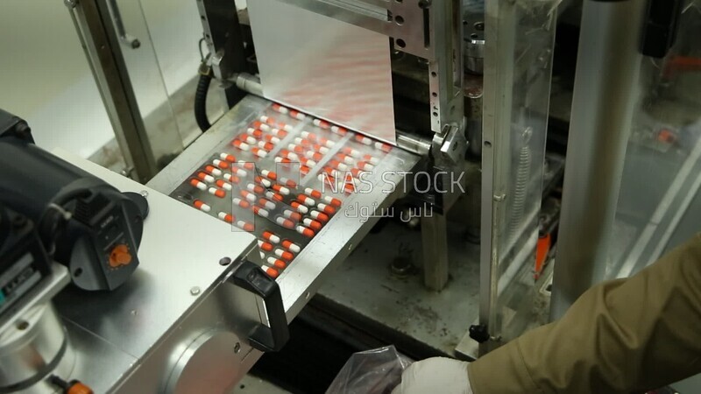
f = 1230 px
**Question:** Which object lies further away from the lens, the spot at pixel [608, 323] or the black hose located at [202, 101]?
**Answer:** That would be the black hose located at [202, 101].

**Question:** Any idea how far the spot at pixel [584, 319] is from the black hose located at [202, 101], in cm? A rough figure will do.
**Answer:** Around 60 cm.

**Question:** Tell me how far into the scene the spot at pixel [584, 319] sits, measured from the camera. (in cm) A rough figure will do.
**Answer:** Roughly 122 cm from the viewpoint.

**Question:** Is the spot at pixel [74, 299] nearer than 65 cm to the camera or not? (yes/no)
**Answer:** No

